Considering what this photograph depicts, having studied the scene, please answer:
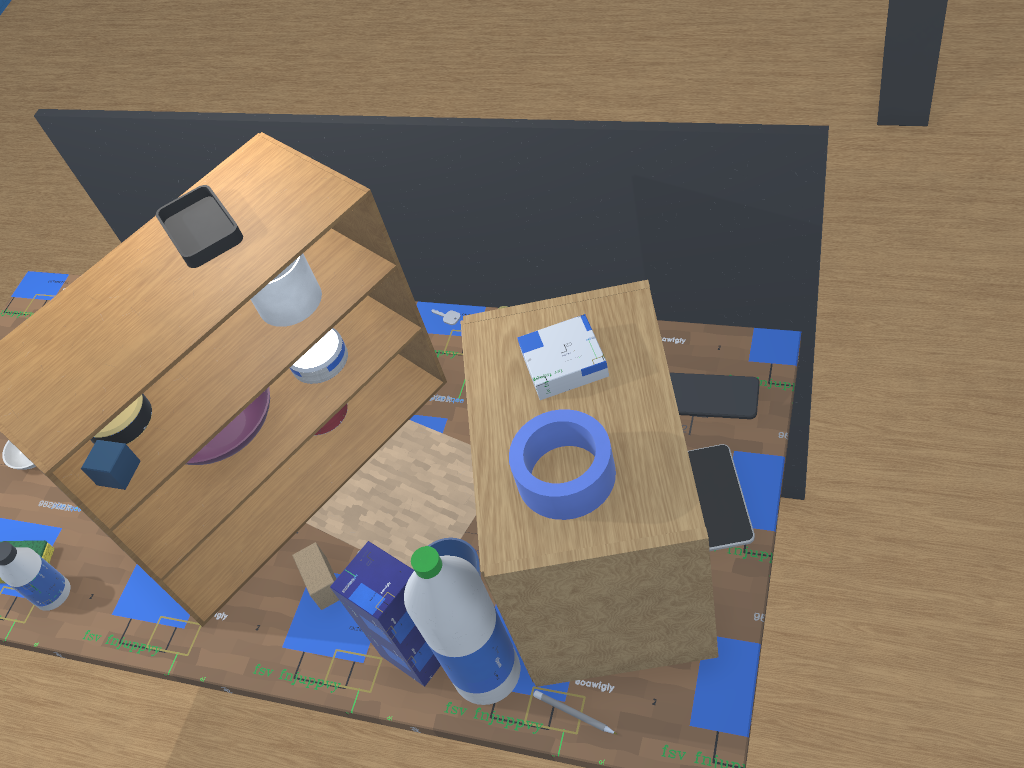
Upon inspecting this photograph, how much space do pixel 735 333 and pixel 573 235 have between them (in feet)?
1.337

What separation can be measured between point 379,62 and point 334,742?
2.391m

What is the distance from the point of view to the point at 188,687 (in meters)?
2.398

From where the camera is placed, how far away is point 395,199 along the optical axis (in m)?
1.902

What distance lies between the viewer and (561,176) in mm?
1749

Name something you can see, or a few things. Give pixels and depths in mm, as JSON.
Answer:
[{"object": "phone", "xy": [716, 395], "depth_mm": 1508}, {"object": "box", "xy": [385, 610], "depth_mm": 1180}]

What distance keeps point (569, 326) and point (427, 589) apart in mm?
337

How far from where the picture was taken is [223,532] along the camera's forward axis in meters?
1.531

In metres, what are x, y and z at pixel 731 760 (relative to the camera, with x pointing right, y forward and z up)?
(0.254, 1.215, -0.436)

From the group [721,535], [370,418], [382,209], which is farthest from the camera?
[382,209]

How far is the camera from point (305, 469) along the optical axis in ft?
5.153

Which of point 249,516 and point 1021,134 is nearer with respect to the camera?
point 249,516

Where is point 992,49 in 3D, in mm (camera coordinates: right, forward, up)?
(1441, 3149, 1003)

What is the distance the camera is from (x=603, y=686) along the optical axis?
1.295 meters

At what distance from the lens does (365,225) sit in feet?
4.541

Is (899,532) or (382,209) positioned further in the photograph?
(899,532)

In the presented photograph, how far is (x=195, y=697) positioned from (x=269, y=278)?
4.826 ft

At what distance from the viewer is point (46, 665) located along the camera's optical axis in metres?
2.503
